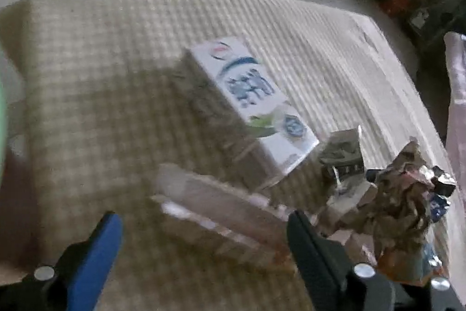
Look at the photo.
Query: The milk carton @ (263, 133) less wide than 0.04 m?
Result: No
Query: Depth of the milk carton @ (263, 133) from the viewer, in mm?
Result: 183 mm
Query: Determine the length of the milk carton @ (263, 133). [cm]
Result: 10.8 cm
